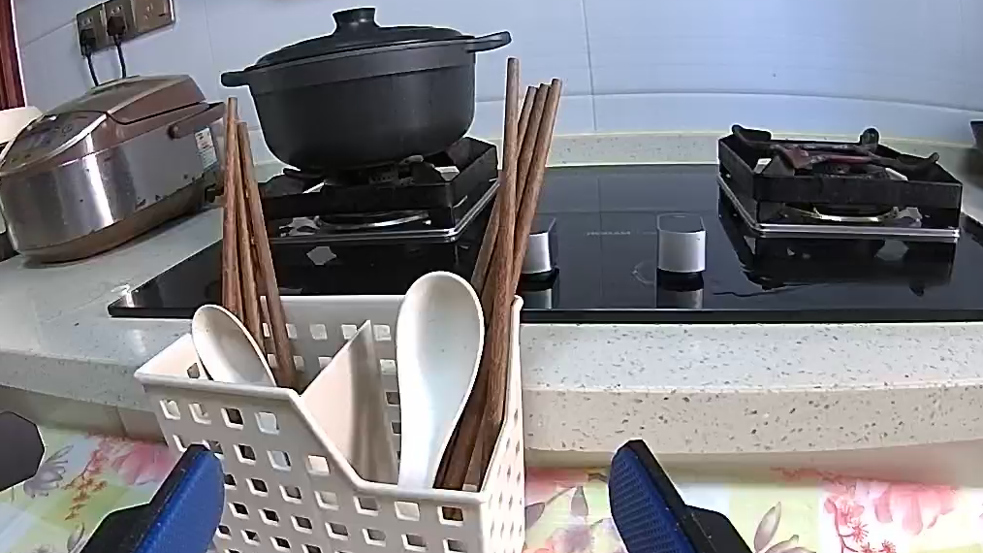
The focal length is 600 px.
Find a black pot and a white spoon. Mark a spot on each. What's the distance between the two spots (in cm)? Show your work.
Black pot: pixel (366, 95), depth: about 49.0 cm
White spoon: pixel (442, 313), depth: about 23.7 cm
Gap in the image plane: about 18.8 cm
Depth gap = 49.0 - 23.7 = 25.3 cm
Total distance = sqrt(gap in the image plane^2 + depth gap^2) = sqrt(18.8^2 + 25.3^2) = 31.5 cm
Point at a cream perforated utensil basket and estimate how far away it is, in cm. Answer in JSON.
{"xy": [313, 537], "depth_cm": 24.2}
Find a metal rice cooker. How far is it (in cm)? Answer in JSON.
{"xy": [119, 160], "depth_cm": 67.3}
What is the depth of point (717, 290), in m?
0.344
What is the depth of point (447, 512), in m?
0.211
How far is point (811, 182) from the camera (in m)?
0.395
